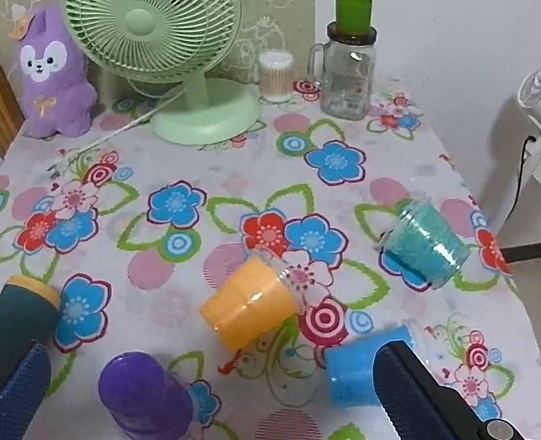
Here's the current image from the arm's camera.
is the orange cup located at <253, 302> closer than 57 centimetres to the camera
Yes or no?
yes
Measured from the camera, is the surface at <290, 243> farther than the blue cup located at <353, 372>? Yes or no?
yes
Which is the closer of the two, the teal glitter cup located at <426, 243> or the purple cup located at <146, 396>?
the purple cup
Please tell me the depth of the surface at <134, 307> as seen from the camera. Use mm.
398 millimetres
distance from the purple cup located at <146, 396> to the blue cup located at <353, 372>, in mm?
159 millimetres
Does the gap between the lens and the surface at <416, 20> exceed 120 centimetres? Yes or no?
no
